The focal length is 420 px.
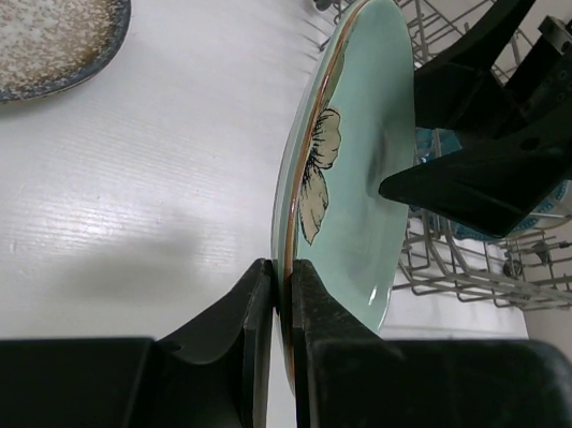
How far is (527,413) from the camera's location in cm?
2.9

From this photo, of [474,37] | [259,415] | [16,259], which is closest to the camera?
[259,415]

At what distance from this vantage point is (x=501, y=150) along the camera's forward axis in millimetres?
211

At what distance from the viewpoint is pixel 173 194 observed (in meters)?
0.370

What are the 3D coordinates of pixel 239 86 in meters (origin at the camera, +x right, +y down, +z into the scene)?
(-0.050, -0.139, 0.460)

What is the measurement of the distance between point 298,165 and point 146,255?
248 mm

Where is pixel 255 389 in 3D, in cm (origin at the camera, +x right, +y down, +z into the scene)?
(-0.6, 3.4, 8.1)

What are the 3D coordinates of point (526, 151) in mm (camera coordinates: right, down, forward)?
(120, -31, 204)

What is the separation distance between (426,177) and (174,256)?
219 mm

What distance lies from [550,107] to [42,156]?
334mm

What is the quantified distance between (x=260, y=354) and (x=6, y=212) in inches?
10.59

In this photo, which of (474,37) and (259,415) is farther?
(474,37)

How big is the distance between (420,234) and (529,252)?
0.310 meters

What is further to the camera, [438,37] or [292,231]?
[438,37]

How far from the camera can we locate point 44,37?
1.076 ft

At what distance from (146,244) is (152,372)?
320mm

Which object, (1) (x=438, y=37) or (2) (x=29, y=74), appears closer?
(2) (x=29, y=74)

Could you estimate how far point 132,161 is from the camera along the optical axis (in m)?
0.354

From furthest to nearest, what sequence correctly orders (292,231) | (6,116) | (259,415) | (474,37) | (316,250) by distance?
(6,116), (474,37), (316,250), (292,231), (259,415)

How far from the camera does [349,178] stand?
0.197 meters

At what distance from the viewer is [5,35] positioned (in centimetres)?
31.0

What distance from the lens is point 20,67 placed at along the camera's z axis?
30.9cm

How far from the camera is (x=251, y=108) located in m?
0.461
